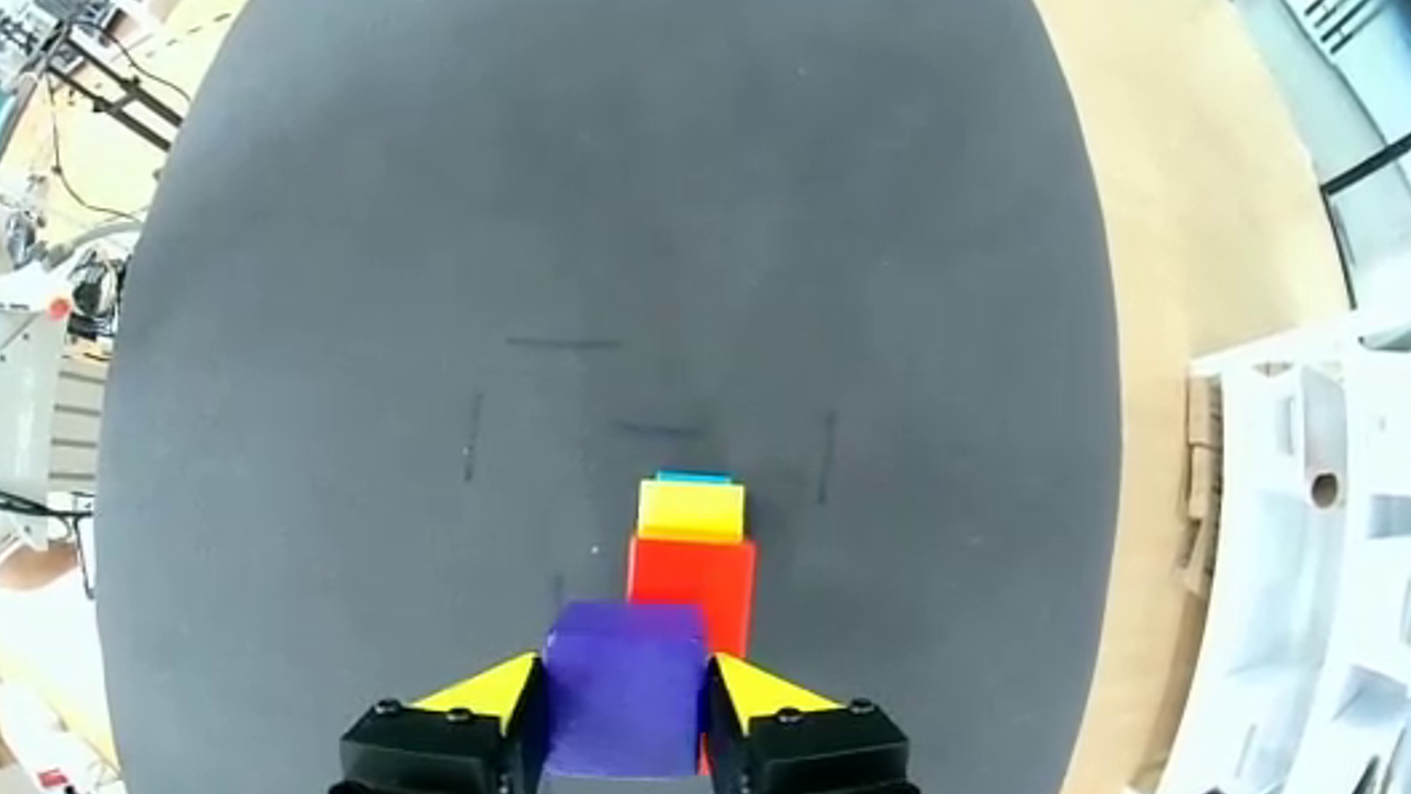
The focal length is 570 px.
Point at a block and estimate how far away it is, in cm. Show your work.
Location: (672, 570)
Endpoints: (626, 594), (752, 598)
Size in the image = sqrt((752 - 626)**2 + (598 - 594)**2) = 126 px
Physical size ~ 3.0 cm
Depth = focal length * physical size / size in the image = 570 * 3.0 / 126 = 13.6 cm
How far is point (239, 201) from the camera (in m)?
0.28
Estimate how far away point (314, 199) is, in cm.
27.2
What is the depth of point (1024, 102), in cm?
24.6
